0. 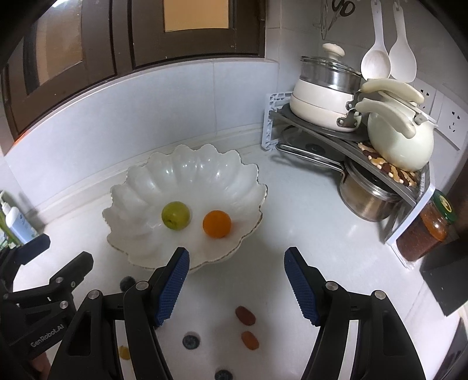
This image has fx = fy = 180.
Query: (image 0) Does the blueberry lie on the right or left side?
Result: left
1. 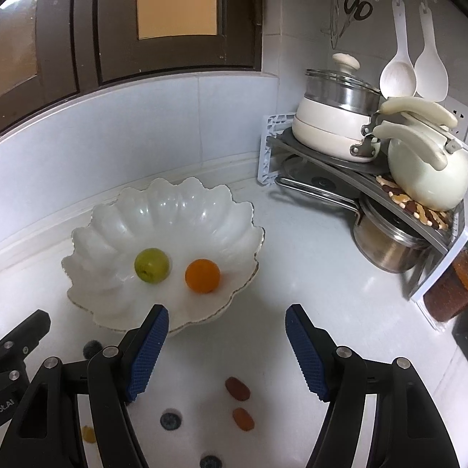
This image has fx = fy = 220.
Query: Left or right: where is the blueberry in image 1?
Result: left
